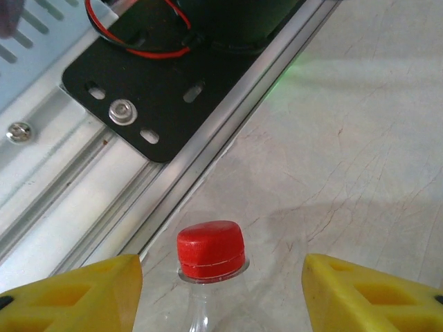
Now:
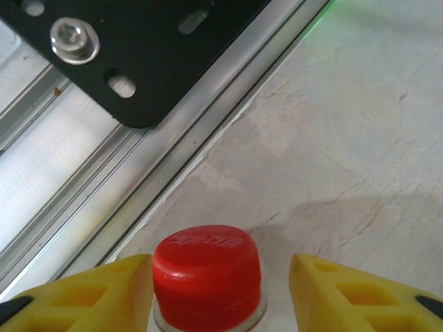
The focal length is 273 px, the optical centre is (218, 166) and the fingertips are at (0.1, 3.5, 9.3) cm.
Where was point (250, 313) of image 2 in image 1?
[239, 268]
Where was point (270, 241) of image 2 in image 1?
[255, 239]
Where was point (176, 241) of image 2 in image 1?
[189, 228]
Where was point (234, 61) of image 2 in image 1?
[220, 116]
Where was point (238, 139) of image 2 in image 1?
[226, 167]
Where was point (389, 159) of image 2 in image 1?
[336, 176]
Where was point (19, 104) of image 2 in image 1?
[84, 151]
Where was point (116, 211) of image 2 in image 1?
[145, 220]
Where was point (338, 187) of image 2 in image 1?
[301, 198]
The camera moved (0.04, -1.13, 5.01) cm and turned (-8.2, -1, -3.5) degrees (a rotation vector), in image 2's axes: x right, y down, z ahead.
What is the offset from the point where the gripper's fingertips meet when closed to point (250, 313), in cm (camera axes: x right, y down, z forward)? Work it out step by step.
In image 1: (239, 268)
Lens distortion: small
Corrected for the turn = (239, 268) rotated by (8.2, 1, 3.5) degrees = (238, 227)
Disparity in y = 227 - 313 = -86 px
Pixels from centre = 227 - 166 = 61 px
Depth = (focal length · move down - pixels from centre · move ahead) / disparity = (273 · (-1.13) - 61 · 5.01) / (-86) = (-308.49 - 305.61) / (-86) = -614.1 / (-86) = 7.1 cm
Right of the camera = (x - centre x) · depth / focal length = (250 - 218) · 7.1 / 273 = 0.8 cm
Down from the camera = (y - centre y) · depth / focal length = (313 - 166) · 7.1 / 273 = 3.8 cm
From the fingertips = (right, down, depth) - fingertips = (0.8, 3.8, 7.1) - (0.1, 3.5, 9.3) = (0.7, 0.3, -2.2) cm
Between the fingers? yes
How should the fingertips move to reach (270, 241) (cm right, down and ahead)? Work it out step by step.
In image 1: (255, 239)
Lens distortion: small
Corrected for the turn = (255, 239) rotated by (8.2, 1, 3.5) degrees = (256, 201)
Disparity in y = 201 - 241 = -40 px
Pixels from centre = 201 - 166 = 35 px
Depth = (focal length · move down - pixels from centre · move ahead) / disparity = (273 · (-1.13) - 35 · 5.01) / (-40) = (-308.49 - 175.35) / (-40) = -483.84 / (-40) = 12.1 cm
Right of the camera = (x - centre x) · depth / focal length = (270 - 218) · 12.1 / 273 = 2.3 cm
Down from the camera = (y - centre y) · depth / focal length = (241 - 166) · 12.1 / 273 = 3.3 cm
From the fingertips = (right, down, depth) - fingertips = (2.3, 3.3, 12.1) - (0.1, 3.5, 9.3) = (2.2, -0.2, 2.8) cm
Between the fingers? no
